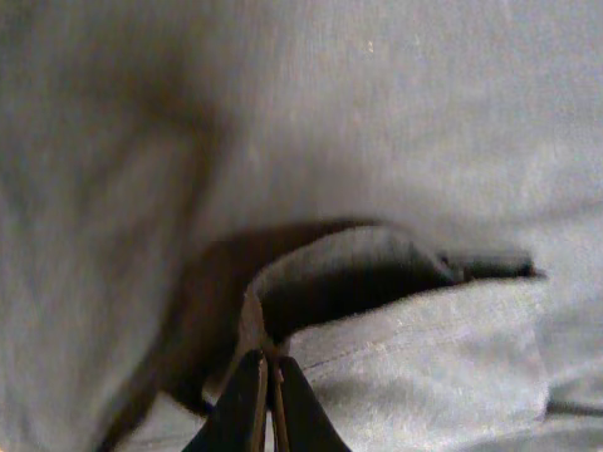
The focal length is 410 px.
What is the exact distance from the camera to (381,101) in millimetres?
142

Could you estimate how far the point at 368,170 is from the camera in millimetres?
152

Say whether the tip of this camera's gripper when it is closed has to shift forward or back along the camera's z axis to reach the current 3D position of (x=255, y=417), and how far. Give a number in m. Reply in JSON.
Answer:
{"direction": "back", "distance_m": 0.027}

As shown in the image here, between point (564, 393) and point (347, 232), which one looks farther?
point (564, 393)

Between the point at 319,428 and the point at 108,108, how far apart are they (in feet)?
0.384

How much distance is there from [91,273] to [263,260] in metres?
0.067

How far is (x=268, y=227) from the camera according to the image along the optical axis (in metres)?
0.155

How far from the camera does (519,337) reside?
0.637 feet

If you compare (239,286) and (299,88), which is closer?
(299,88)

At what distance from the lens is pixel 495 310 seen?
183 millimetres

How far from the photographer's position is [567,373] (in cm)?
20.6

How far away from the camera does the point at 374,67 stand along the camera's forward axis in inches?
5.40

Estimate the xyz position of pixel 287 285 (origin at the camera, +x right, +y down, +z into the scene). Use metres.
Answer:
(-0.006, 0.024, 0.163)

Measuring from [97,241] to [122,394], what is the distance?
77 mm

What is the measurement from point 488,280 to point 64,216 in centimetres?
17.2

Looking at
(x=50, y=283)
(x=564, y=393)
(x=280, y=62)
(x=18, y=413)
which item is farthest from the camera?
(x=564, y=393)

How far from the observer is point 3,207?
137mm

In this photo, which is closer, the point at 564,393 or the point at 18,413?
the point at 18,413

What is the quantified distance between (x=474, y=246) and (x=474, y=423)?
0.269 feet

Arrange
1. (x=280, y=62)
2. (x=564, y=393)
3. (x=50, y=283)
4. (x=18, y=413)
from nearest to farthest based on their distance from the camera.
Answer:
1. (x=280, y=62)
2. (x=50, y=283)
3. (x=18, y=413)
4. (x=564, y=393)

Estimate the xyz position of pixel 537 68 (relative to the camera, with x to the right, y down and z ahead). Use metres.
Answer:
(0.081, -0.055, 0.146)

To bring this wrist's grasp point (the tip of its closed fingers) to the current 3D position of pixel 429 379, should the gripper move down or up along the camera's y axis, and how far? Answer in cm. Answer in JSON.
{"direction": "down", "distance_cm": 3.0}

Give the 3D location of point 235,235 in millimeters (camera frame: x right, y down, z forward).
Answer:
(-25, 4, 155)

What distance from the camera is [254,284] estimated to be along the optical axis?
160mm

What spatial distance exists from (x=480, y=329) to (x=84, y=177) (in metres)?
0.172

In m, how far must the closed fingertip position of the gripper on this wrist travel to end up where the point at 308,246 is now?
0.071

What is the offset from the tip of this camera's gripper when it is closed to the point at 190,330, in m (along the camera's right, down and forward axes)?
(-0.039, 0.010, 0.074)
